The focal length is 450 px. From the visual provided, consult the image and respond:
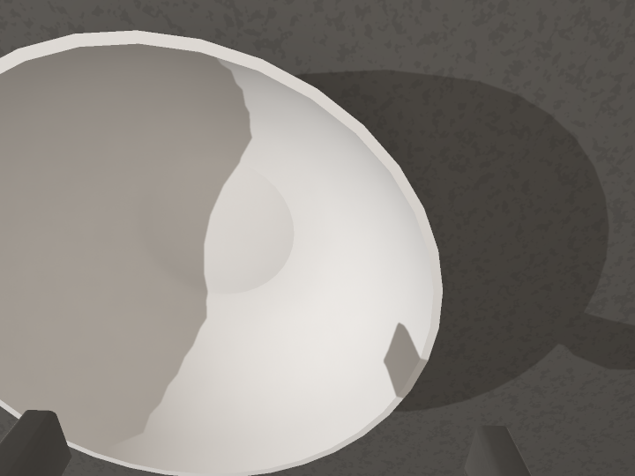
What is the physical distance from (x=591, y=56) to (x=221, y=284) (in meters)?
0.19

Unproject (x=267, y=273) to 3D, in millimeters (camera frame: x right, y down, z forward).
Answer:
(-24, 17, 219)

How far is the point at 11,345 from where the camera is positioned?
182 millimetres

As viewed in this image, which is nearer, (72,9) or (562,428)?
(72,9)

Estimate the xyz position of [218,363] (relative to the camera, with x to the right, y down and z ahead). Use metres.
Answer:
(-0.050, 0.063, 0.224)

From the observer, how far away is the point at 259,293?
0.22 meters

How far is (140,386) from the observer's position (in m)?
0.21

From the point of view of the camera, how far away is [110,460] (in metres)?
0.19

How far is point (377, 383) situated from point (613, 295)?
0.14m

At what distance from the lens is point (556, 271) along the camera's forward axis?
0.22 meters

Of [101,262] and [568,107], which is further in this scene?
[101,262]

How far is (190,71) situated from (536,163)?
146 millimetres

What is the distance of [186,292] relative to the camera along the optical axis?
0.22 m

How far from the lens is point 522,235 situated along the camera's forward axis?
0.21 metres

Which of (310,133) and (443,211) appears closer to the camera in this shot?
(310,133)

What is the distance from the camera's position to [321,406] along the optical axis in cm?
20.1

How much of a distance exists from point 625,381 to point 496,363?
77 millimetres

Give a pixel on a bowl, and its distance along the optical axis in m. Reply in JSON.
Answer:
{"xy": [202, 257], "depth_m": 0.215}
